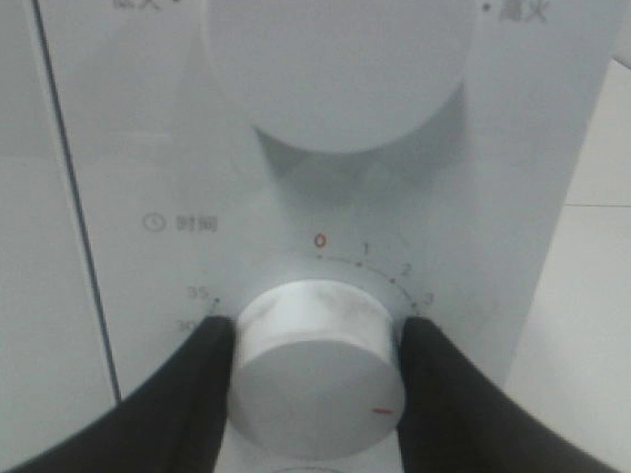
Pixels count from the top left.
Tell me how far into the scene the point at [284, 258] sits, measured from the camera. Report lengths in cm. The depth is 10.9 centimetres.
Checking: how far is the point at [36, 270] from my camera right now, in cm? It's 11.0 centimetres away.
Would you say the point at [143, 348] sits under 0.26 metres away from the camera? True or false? True
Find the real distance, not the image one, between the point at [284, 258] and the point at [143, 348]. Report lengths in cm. Just about 3.9 centimetres.
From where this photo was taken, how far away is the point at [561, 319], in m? Maybe 0.293 metres.
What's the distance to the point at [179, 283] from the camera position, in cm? Estimated at 11.2 centimetres.
